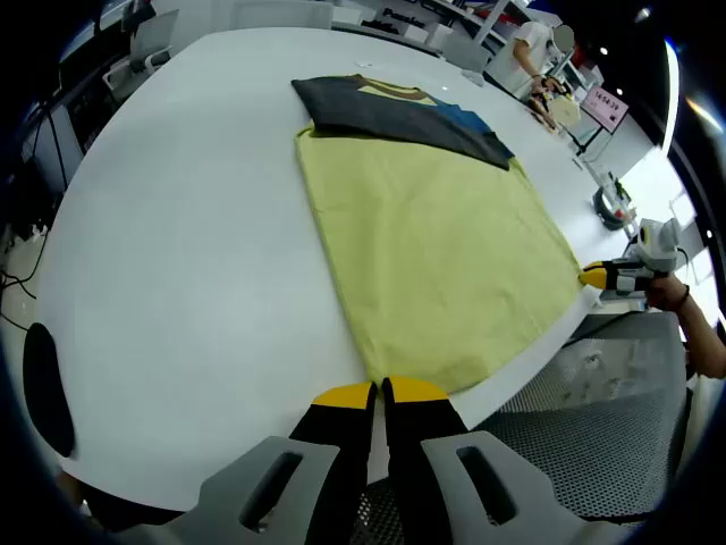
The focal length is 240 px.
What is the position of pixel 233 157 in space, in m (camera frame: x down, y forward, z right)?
(-0.097, 0.162, -0.114)

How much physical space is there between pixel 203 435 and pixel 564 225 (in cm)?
52.3

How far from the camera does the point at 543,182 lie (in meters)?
0.372

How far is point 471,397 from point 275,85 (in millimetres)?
403

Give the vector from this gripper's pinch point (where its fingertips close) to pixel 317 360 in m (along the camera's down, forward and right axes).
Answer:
(-0.003, -0.003, -0.025)

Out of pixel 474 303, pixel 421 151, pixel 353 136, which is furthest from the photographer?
pixel 421 151

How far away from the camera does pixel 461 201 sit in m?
0.219

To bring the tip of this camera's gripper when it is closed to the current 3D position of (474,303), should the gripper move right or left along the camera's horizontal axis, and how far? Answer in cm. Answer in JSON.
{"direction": "right", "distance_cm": 8.3}

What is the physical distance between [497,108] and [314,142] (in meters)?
0.731

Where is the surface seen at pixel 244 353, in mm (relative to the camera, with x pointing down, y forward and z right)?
(43, 110, -66)

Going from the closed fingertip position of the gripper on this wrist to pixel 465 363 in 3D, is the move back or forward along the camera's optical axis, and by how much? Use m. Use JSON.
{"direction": "forward", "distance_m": 0.020}

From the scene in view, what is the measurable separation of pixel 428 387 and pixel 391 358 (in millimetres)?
39

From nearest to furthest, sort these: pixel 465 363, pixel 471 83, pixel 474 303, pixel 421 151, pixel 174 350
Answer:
pixel 174 350 < pixel 465 363 < pixel 474 303 < pixel 421 151 < pixel 471 83

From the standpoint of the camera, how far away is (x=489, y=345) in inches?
6.19

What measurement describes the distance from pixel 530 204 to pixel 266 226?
340mm

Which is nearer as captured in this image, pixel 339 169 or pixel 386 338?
pixel 386 338

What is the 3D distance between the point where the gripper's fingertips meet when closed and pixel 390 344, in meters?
0.021

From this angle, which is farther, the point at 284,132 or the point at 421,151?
the point at 421,151

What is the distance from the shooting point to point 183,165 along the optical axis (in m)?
0.144

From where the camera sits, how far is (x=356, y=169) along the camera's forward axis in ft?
0.626

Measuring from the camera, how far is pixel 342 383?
0.120 m

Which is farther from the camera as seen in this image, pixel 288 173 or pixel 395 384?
pixel 288 173

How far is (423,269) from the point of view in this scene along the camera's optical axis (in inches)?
6.55

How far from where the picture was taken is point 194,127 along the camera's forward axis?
0.165 metres

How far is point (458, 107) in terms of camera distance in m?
0.369

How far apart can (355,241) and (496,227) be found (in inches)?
6.16

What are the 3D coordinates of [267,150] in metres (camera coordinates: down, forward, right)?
(-0.105, 0.175, -0.087)
